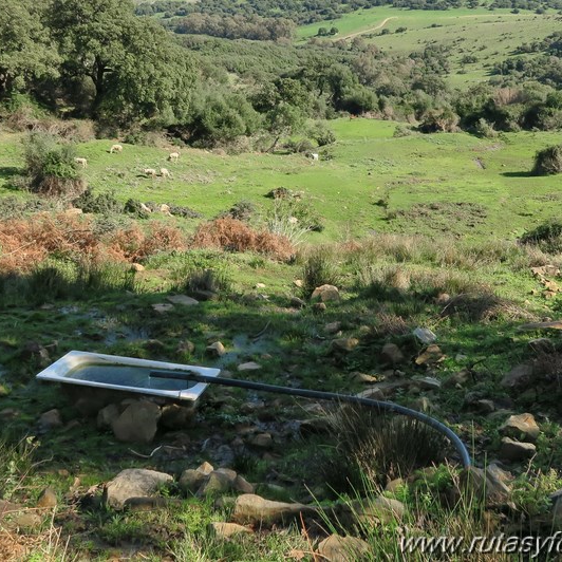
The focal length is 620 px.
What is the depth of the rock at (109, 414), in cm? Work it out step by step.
Opposite edges: (115, 403), (99, 427)
Actual size ≈ 21.4 cm
Size in pixels = sqrt((115 - 99)^2 + (427 - 403)^2) = 29 px
Distance = focal length * actual size / size in pixels = 620 * 21.4 / 29 = 457.5 cm
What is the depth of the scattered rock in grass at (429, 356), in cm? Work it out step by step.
Opposite edges: (414, 361), (442, 351)
Actual size ≈ 28.6 cm
Size in pixels = sqrt((442 - 414)^2 + (361 - 351)^2) = 30 px
Distance = focal length * actual size / size in pixels = 620 * 28.6 / 30 = 591.1 cm
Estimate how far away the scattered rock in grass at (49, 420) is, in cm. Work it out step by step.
Opposite edges: (37, 423), (61, 416)
Actual size ≈ 19.3 cm
Size in pixels = sqrt((61 - 37)^2 + (423 - 416)^2) = 25 px
Distance = focal length * actual size / size in pixels = 620 * 19.3 / 25 = 478.6 cm
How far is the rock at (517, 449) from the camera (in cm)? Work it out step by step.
Opposite edges: (499, 444), (536, 453)
Actual size ≈ 23.5 cm
Size in pixels = sqrt((536 - 499)^2 + (453 - 444)^2) = 38 px
Distance = focal length * actual size / size in pixels = 620 * 23.5 / 38 = 383.4 cm
